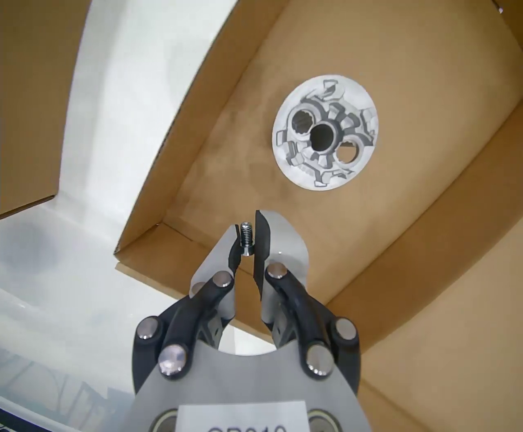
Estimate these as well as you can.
If a cursor that belongs on the round toothed metal hub sat on the small silver bolt at 245,238 instead, which way would it be off, left or right?
Left
If a detector's box slid from the small silver bolt at 245,238 onto the round toothed metal hub by mistake, did it slide right or left?
Right
If a horizontal line sweeps up the photo from its bottom edge, which would it touch first, the small silver bolt at 245,238 or the round toothed metal hub?
The small silver bolt
